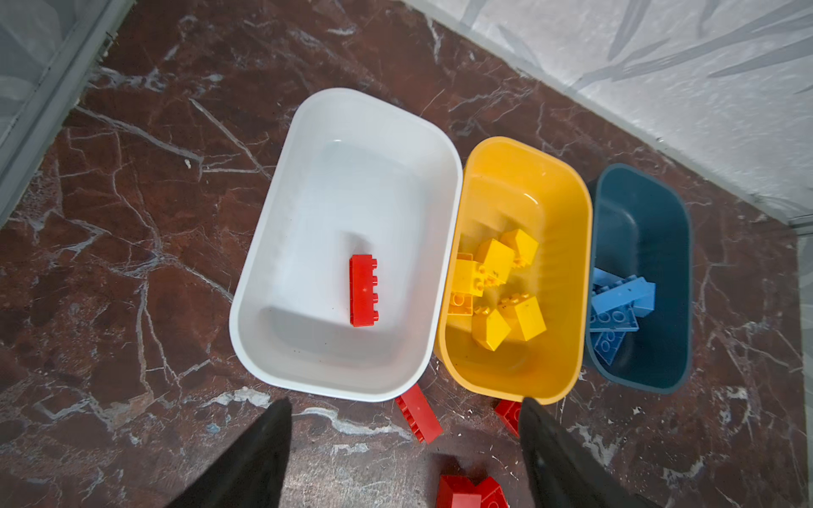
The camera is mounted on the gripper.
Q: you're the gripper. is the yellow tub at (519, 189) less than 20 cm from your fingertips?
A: No
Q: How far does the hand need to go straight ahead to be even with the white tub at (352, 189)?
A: 0.249 m from the fingertips.
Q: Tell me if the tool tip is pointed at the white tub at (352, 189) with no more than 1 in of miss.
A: No
